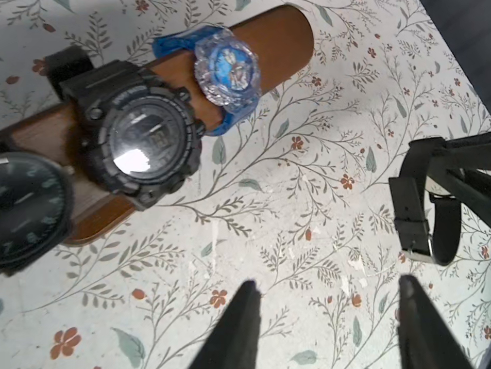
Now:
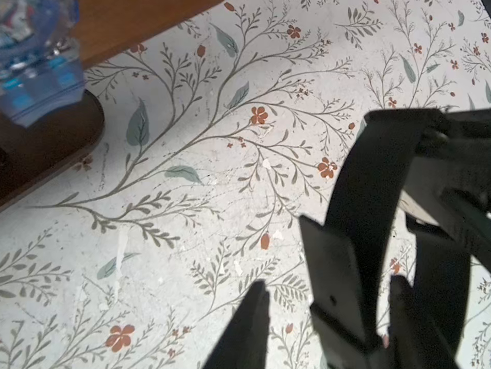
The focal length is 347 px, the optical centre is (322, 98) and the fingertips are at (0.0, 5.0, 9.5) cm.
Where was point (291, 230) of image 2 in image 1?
[326, 227]
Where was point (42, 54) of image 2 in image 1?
[253, 96]
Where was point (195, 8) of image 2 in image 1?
[291, 71]
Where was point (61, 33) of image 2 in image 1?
[258, 85]
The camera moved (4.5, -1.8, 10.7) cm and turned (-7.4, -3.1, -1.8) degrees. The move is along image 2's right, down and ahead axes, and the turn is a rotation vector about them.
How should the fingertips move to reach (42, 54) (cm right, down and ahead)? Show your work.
Same point in image 1: (253, 96)
Lens distortion: small
With the camera's turn undone = (253, 96) rotated by (7.4, 3.1, 1.8) degrees = (273, 49)
Shift in x = 273 - 42 = 231 px
Pixels from centre = 273 - 322 = -49 px
Depth = (focal length × move right - pixels from centre × move ahead) / shift = (347 × 4.5 - (-49) × 10.7) / 231 = (1561.5 - (-524.3)) / 231 = 2085.8 / 231 = 9.0 cm
Right of the camera = (x - centre x) × depth / focal length = (42 - 322) × 9.0 / 347 = -7.3 cm
Down from the camera = (y - centre y) × depth / focal length = (54 - 98) × 9.0 / 347 = -1.1 cm
From the fingertips = (right, down, depth) - fingertips = (-7.3, -1.1, 9.0) - (0.0, 5.0, 9.5) = (-7.3, -6.1, -0.5) cm
Between the fingers? no
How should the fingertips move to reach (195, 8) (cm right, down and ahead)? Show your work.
Same point in image 1: (291, 71)
Lens distortion: small
With the camera's turn undone = (291, 71) rotated by (7.4, 3.1, 1.8) degrees = (311, 25)
Shift in x = 311 - 195 = 116 px
Pixels from centre = 311 - 322 = -11 px
Depth = (focal length × move right - pixels from centre × move ahead) / shift = (347 × 4.5 - (-11) × 10.7) / 116 = (1561.5 - (-117.7)) / 116 = 1679.2 / 116 = 14.5 cm
Right of the camera ≈ -5.3 cm
Down from the camera ≈ -3.5 cm
From the fingertips = (right, down, depth) - fingertips = (-5.3, -3.5, 14.5) - (0.0, 5.0, 9.5) = (-5.3, -8.5, 5.0) cm
Between the fingers? no
